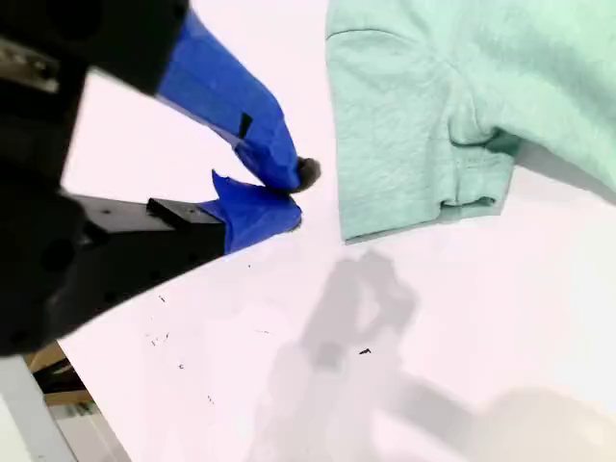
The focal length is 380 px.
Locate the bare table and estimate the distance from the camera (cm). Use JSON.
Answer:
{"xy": [385, 386], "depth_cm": 14.7}

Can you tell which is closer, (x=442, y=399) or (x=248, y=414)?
(x=442, y=399)

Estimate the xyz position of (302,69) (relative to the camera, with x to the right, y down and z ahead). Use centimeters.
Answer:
(-0.4, -7.5, 17.0)

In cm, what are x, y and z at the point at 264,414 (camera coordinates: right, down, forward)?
(-2.2, 8.5, 18.1)

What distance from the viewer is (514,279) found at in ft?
0.409

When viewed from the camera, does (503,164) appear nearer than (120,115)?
Yes

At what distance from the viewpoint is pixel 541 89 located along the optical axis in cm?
11.4

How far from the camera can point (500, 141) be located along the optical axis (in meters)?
0.123

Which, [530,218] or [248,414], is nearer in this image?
[530,218]

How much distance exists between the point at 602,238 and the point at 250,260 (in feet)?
0.459

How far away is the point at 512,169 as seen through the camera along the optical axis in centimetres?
12.4

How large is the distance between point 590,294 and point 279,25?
0.168 metres

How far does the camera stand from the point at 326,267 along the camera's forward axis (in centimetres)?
16.4

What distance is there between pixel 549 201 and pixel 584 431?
0.070 meters

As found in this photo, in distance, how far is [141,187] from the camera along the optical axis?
0.783 feet

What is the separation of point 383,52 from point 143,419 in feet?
0.803

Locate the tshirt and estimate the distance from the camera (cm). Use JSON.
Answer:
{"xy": [433, 115], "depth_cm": 13.1}

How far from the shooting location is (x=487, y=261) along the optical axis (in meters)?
0.129

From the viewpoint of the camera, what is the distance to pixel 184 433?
0.700 feet
